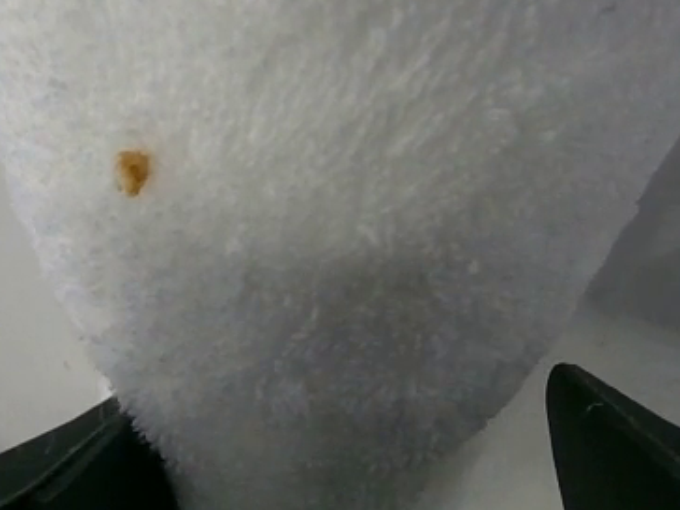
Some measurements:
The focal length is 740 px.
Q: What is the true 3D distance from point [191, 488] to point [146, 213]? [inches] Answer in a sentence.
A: Point [191, 488] and point [146, 213] are 1.8in apart.
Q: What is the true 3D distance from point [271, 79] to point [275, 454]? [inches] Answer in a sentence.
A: Point [271, 79] and point [275, 454] are 2.0in apart.
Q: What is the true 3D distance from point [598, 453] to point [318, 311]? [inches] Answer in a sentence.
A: Point [598, 453] and point [318, 311] are 2.0in apart.
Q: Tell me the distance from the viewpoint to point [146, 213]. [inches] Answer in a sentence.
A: Looking through the camera, point [146, 213] is about 3.4in away.
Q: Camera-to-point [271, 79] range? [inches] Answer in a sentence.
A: The camera's distance to point [271, 79] comes out to 3.1in.
